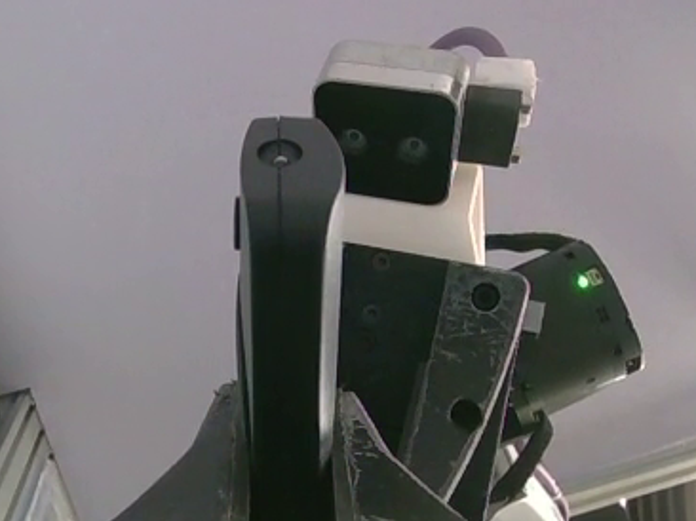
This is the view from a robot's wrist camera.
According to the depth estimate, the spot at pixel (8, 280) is 69.6 cm from the camera.
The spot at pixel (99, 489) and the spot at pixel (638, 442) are 64.0 cm apart.
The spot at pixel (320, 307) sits 9.1 cm from the camera.
